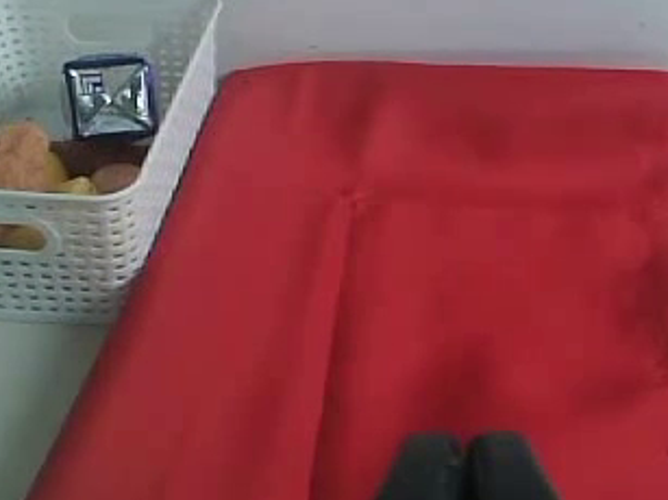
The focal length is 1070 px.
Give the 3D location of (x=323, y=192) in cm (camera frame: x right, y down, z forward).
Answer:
(-0.6, -3.4, 62.9)

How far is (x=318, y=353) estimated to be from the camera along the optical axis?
53.1cm

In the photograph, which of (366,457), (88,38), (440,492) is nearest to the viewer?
(440,492)

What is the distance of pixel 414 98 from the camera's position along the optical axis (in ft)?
2.190

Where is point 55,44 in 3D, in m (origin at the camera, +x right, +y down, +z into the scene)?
(-0.174, -0.130, 0.699)

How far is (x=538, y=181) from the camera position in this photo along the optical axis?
0.626 metres

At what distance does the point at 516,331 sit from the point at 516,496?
0.452 metres

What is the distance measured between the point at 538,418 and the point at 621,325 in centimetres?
8.7

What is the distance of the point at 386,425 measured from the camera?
495 millimetres

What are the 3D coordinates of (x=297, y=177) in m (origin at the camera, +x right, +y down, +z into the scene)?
(-0.021, -0.043, 0.635)

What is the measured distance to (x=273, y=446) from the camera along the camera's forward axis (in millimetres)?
487

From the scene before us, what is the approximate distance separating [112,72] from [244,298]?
15.1cm

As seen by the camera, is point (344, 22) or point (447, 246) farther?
point (344, 22)

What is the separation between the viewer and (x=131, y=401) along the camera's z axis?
1.621ft

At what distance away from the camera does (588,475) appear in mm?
458

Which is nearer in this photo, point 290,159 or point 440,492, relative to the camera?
point 440,492

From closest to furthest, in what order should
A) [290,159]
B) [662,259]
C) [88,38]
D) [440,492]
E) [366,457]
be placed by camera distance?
[440,492]
[366,457]
[662,259]
[290,159]
[88,38]

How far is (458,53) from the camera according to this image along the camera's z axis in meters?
0.688

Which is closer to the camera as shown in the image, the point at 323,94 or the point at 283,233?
the point at 283,233

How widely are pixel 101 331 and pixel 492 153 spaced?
0.811 ft

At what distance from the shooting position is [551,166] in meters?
0.631

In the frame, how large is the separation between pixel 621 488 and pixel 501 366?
92 mm

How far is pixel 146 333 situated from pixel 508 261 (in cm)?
19.6
